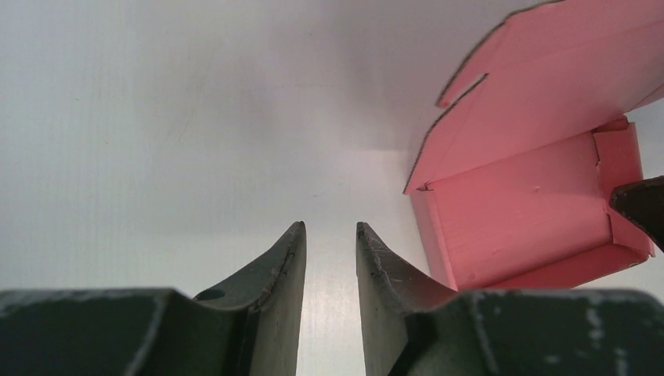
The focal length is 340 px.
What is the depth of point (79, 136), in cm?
17.5
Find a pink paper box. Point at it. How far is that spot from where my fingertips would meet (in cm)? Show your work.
Where the fingertips would meet: pixel (330, 229), depth ≈ 14.9 cm
Pink paper box: pixel (528, 152), depth ≈ 20.1 cm
Ahead = object depth - fingertip depth = 20.1 - 14.9 = 5.2 cm
Right of the fingertips ≈ 11.9 cm
Down from the fingertips ≈ -4.0 cm
Total distance = √(ahead² + right² + down²) = √(5.2² + 11.9² + (-4.0)²) = 13.6 cm
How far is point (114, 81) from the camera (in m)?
0.17
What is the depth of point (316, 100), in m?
0.19
